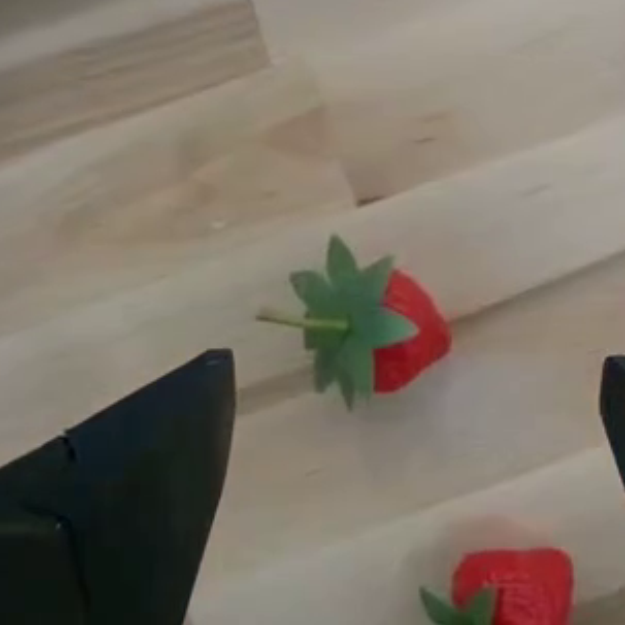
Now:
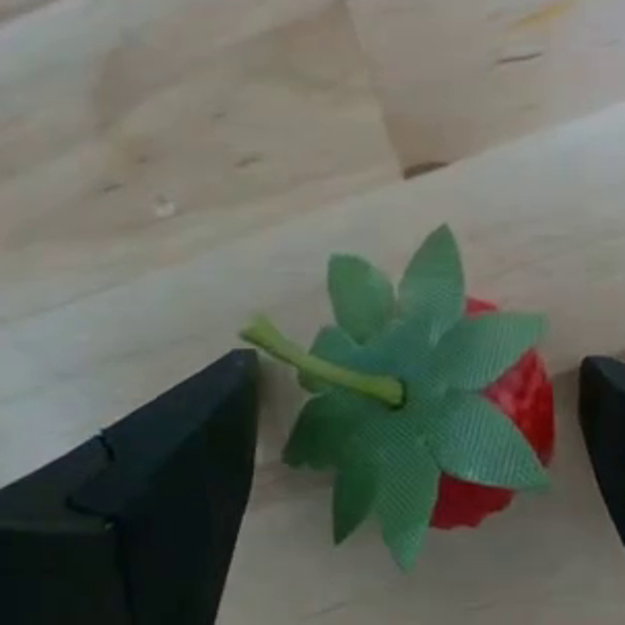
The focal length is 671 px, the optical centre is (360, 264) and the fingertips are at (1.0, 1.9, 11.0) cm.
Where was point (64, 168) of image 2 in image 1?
[158, 200]
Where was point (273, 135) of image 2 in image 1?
[282, 181]
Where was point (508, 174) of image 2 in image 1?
[419, 202]
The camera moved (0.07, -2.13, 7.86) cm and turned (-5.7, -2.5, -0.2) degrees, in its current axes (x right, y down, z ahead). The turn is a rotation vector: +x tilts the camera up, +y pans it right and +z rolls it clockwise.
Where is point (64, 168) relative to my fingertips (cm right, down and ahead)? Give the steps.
Match in image 1: (158, 200)
Lens distortion: small
Without the rotation = (158, 200) rotated by (5.7, 2.5, 0.2) degrees = (187, 132)
Parallax in x = 187 - 64 = 123 px
Pixels from centre = 187 - 360 = -173 px
Depth = (focal length · move right - pixels from centre · move ahead) / parallax = (671 · 0.07 - (-173) · 7.86) / 123 = (46.97 - (-1359.78)) / 123 = 1406.75 / 123 = 11.4 cm
Right of the camera = (x - centre x) · depth / focal length = (64 - 360) · 11.4 / 671 = -5.0 cm
Down from the camera = (y - centre y) · depth / focal length = (168 - 264) · 11.4 / 671 = -1.6 cm
From the fingertips = (right, down, depth) - fingertips = (-5.0, -1.6, 11.4) - (1.0, 1.9, 11.0) = (-6.0, -3.5, 0.4) cm
If I closed now, would that point be between the fingertips? no
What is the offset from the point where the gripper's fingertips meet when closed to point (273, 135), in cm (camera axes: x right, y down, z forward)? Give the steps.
Match in image 1: (282, 181)
Lens distortion: small
Without the rotation = (282, 181) rotated by (5.7, 2.5, 0.2) degrees = (311, 112)
Parallax in x = 311 - 273 = 38 px
Pixels from centre = 311 - 360 = -49 px
Depth = (focal length · move right - pixels from centre · move ahead) / parallax = (671 · 0.07 - (-49) · 7.86) / 38 = (46.97 - (-385.14)) / 38 = 432.11 / 38 = 11.4 cm
Right of the camera = (x - centre x) · depth / focal length = (273 - 360) · 11.4 / 671 = -1.5 cm
Down from the camera = (y - centre y) · depth / focal length = (135 - 264) · 11.4 / 671 = -2.2 cm
From the fingertips = (right, down, depth) - fingertips = (-1.5, -2.2, 11.4) - (1.0, 1.9, 11.0) = (-2.5, -4.1, 0.4) cm
If I closed now, would that point be between the fingertips? no
